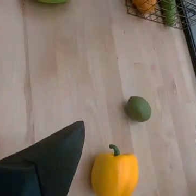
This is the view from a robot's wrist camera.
How far from the surface at [118, 107] is the surface at [85, 131] in millimetres? Reply in plain English. -> 92 mm
What's the distance to the surface at [182, 172] from the camera position in millimetres? Reply in plain English. -> Looks like 411 mm.
Roughly how far is the surface at [182, 172] from the yellow pepper at [115, 174] in the actual scene in millimetres? Reply in plain English. -> Estimated: 243 mm.
Which is closest to the camera between the yellow pepper at [115, 174] and the surface at [61, 115]? Reply in plain English. -> The nearer one is the yellow pepper at [115, 174].
Checking: how far is the surface at [98, 91] from my camera right now in millimetres? Reply in plain English. -> 375 mm or so.
How far away does the surface at [118, 107] sit from the point where this was shot in millimetres? Reply in plain English. -> 386 mm or so.
Could you check if the surface at [167, 145] is closer to the camera than 200 mm? Write 1 for yes and 0 for no. -> 0
